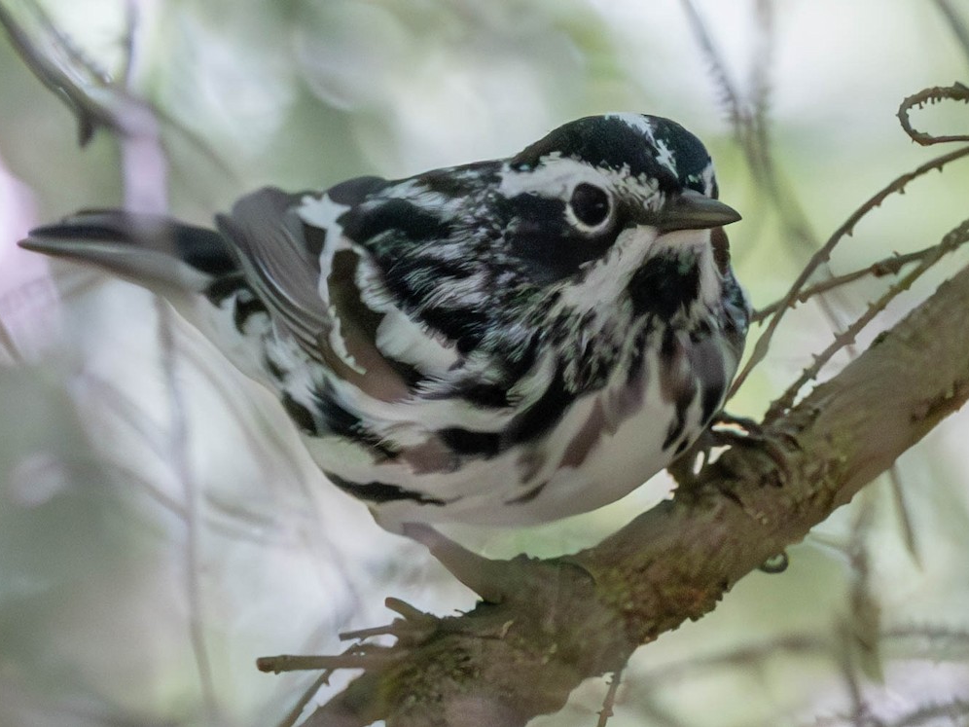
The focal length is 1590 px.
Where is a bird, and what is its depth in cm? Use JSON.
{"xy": [470, 318], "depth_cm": 23.2}
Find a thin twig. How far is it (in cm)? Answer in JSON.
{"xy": [839, 235], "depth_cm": 22.2}
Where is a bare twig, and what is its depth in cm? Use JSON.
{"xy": [914, 275], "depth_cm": 22.4}
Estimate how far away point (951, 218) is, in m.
0.229
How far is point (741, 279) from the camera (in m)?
0.235
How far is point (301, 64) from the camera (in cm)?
22.1
